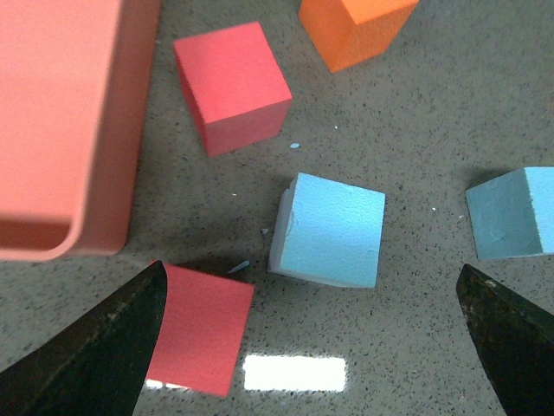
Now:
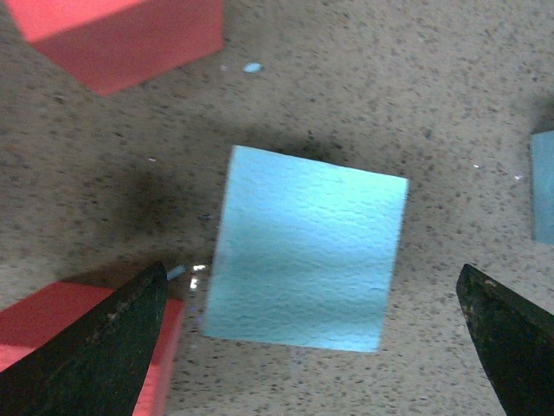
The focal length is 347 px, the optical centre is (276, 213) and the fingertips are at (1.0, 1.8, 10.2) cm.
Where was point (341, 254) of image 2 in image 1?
[352, 230]
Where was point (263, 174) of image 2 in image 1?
[312, 186]
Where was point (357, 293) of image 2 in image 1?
[362, 252]
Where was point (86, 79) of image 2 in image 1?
[210, 146]
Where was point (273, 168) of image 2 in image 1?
[317, 184]
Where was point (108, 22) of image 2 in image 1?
[240, 116]
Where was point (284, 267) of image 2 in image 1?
[322, 234]
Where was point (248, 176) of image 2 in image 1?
[304, 187]
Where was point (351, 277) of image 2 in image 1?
[358, 243]
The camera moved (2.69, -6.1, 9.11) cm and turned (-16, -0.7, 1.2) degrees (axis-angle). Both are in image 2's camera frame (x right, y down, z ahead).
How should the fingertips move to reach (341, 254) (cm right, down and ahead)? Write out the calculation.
Match in image 1: (352, 230)
Lens distortion: small
With the camera's turn undone = (352, 230) rotated by (16, 0.7, -1.2) degrees = (358, 130)
Parallax in y = 130 - 254 = -124 px
Pixels from centre = 130 - 213 = -83 px
Depth = (focal length * move down - pixels from centre * move ahead) / parallax = (347 * (-6.1) - (-83) * 9.11) / (-124) = (-2116.7 - (-756.13)) / (-124) = -1360.57 / (-124) = 11.0 cm
Right of the camera = (x - centre x) * depth / focal length = (341 - 276) * 11.0 / 347 = 2.1 cm
Down from the camera = (y - centre y) * depth / focal length = (254 - 213) * 11.0 / 347 = 1.3 cm
From the fingertips = (right, down, depth) - fingertips = (2.1, 1.3, 11.0) - (1.0, 1.8, 10.2) = (1.1, -0.5, 0.8) cm
Is that point where the fingertips would close? maybe
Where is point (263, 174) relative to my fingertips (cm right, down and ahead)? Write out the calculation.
Match in image 1: (312, 186)
Lens distortion: small
With the camera's turn undone = (312, 186) rotated by (16, 0.7, -1.2) degrees = (317, 83)
Parallax in y = 83 - 174 = -91 px
Pixels from centre = 83 - 213 = -130 px
Depth = (focal length * move down - pixels from centre * move ahead) / parallax = (347 * (-6.1) - (-130) * 9.11) / (-91) = (-2116.7 - (-1184.3)) / (-91) = -932.4 / (-91) = 10.2 cm
Right of the camera = (x - centre x) * depth / focal length = (263 - 276) * 10.2 / 347 = -0.4 cm
Down from the camera = (y - centre y) * depth / focal length = (174 - 213) * 10.2 / 347 = -1.1 cm
From the fingertips = (right, down, depth) - fingertips = (-0.4, -1.1, 10.2) - (1.0, 1.8, 10.2) = (-1.4, -2.9, 0.0) cm
Is that point where the fingertips would close? no
